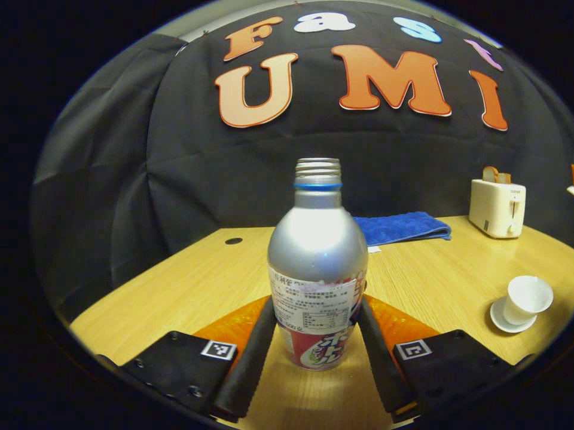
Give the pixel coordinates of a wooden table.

(440,274)

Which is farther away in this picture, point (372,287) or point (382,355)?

Point (372,287).

